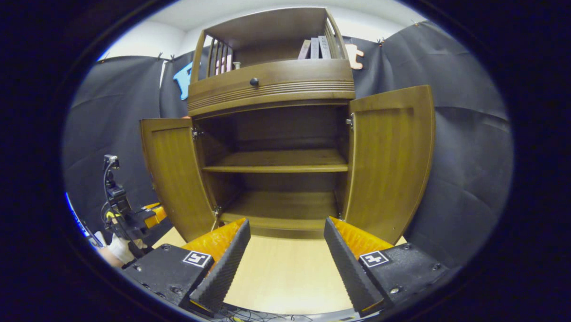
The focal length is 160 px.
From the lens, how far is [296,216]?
64.0 cm

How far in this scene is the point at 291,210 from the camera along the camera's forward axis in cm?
68.9

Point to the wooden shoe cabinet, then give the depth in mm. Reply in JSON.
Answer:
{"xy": [271, 89], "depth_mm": 385}

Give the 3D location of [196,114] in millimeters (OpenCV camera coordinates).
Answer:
(-302, -182, 427)

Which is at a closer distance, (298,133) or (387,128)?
(387,128)

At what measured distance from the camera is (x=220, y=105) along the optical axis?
1.359ft

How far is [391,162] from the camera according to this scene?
0.22 m

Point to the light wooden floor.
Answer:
(281, 277)

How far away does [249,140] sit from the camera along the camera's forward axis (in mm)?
833

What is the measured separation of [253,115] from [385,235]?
2.710 ft

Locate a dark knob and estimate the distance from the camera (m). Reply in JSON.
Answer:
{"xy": [254, 82], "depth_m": 0.375}

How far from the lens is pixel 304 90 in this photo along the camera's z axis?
37.4 cm

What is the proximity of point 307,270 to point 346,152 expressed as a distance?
0.49 metres

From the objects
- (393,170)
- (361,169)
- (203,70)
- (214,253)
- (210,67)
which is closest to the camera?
(214,253)

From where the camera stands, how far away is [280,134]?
31.77 inches

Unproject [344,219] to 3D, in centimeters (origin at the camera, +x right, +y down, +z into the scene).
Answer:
(21.6, 24.1, 48.4)

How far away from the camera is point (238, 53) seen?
0.68 meters

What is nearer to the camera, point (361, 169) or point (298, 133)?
point (361, 169)

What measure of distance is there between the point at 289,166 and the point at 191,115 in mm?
405

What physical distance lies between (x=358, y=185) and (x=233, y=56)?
102.2 centimetres
